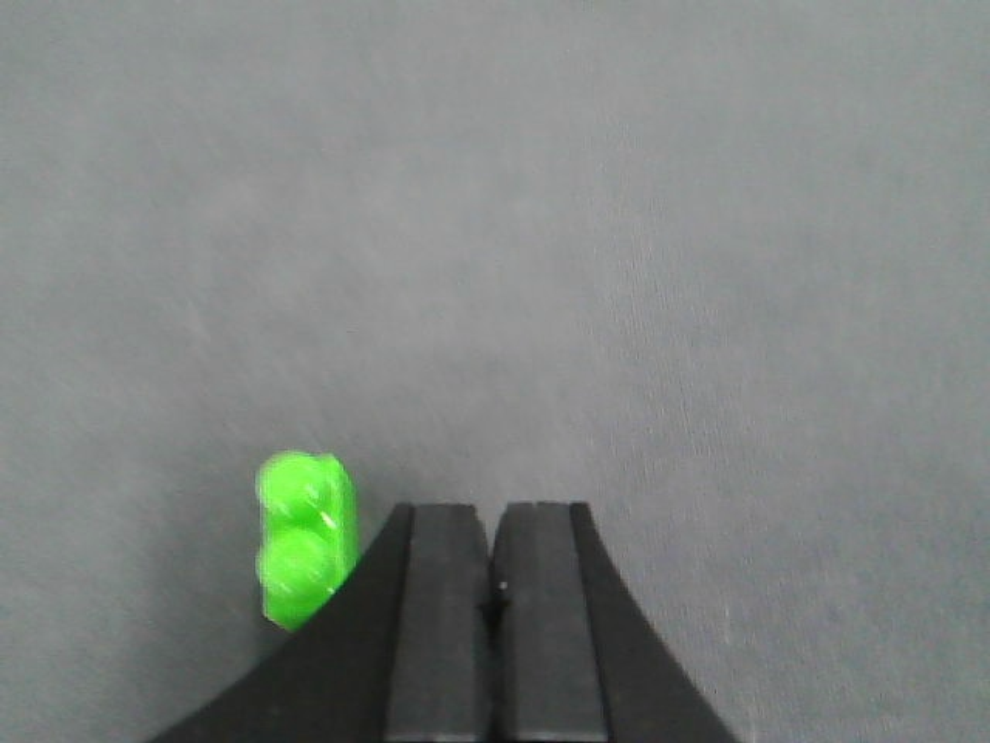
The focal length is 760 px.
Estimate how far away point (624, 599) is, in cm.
9.1
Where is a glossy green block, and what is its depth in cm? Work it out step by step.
Pixel: (311, 550)
Edge pixels: (263, 540), (358, 540)
Size in the image = 358 - 263 = 95 px
Actual size ≈ 4.0 cm
Distance = focal length × actual size / size in the image = 760 × 4.0 / 95 = 32.0 cm
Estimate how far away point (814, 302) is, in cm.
40.7
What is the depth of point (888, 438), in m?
0.371
